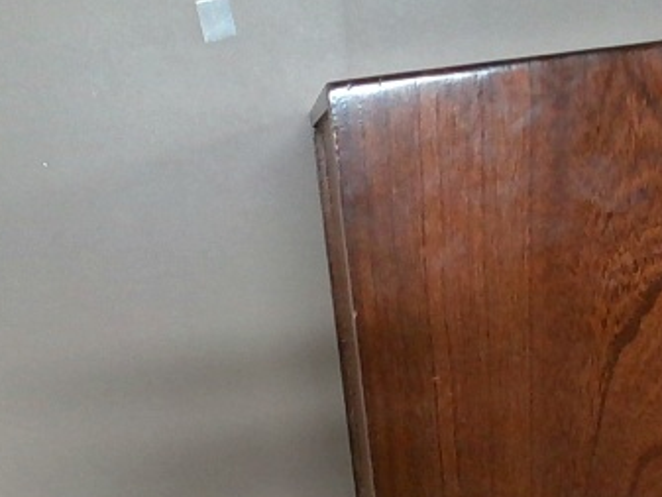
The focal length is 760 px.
Question: Length of the straight line joining the point at (79, 222) and the point at (600, 317) (centimeters)?
Answer: I'd say 37.4 centimetres.

Question: What's the range from the camera to the point at (364, 376) (centimeters)?
Answer: Around 38.2 centimetres.

Question: Estimate the camera's range to the point at (217, 444). (Unit: centimeters)
Answer: It's about 59.3 centimetres away.

Question: The point at (399, 254) vs the point at (368, 38): is the first one farther from the camera?
Answer: no

Question: How far is the point at (79, 222) from me, looking through this camera (centimeters)?
Answer: 56.7 centimetres, roughly.

